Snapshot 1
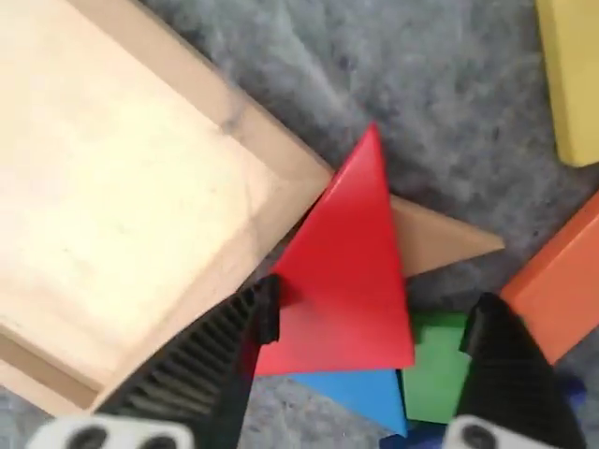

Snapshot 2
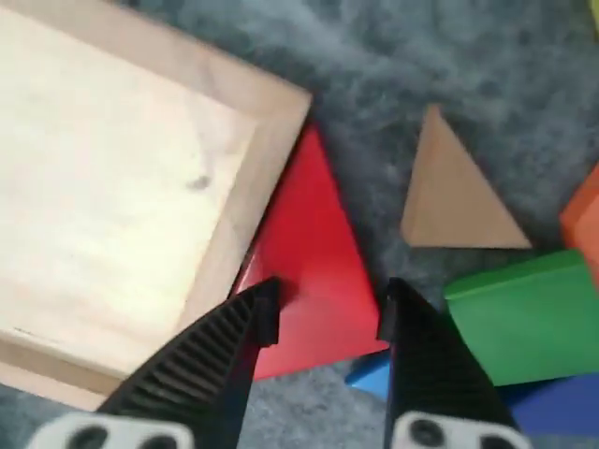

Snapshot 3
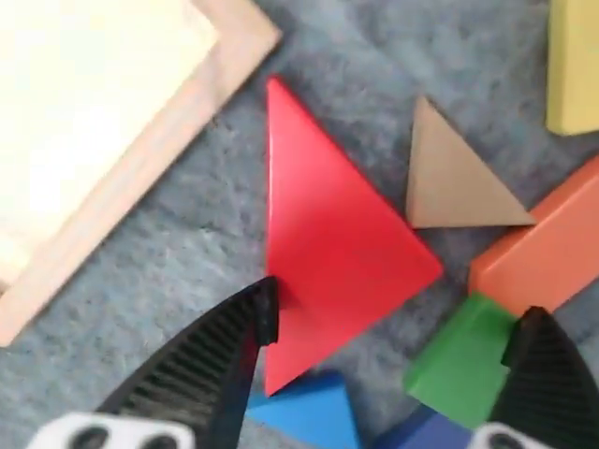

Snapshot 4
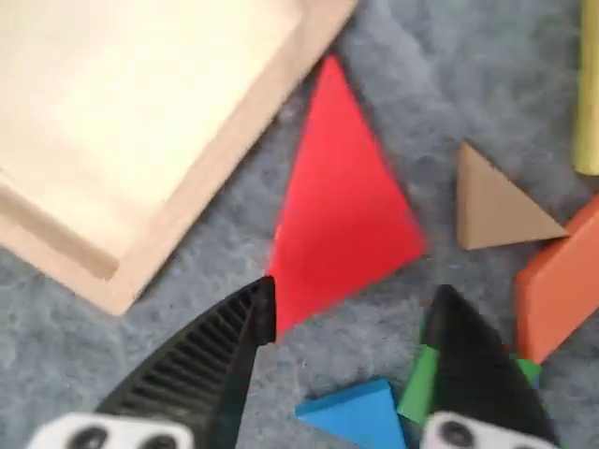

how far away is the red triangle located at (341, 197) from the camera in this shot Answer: 13.3 centimeters
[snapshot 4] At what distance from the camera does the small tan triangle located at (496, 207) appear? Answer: 13.3 centimeters
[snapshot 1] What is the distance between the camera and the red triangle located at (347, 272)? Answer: 11.2 centimeters
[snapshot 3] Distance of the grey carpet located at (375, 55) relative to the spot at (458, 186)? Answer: 4.0 centimeters
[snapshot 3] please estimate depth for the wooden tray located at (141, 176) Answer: 11.3 centimeters
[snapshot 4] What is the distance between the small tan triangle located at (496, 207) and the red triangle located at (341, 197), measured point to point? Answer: 4.8 centimeters
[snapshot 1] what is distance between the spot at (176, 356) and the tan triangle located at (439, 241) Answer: 7.0 centimeters
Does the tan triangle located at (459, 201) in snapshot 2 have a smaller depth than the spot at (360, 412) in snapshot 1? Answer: yes
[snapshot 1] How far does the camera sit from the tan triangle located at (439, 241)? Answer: 11.1 centimeters
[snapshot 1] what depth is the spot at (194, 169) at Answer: 11.2 centimeters
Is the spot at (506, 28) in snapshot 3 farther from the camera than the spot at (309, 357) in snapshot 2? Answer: no
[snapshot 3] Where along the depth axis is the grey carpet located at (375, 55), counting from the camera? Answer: 10.6 centimeters
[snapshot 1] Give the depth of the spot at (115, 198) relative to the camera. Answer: 11.6 centimeters
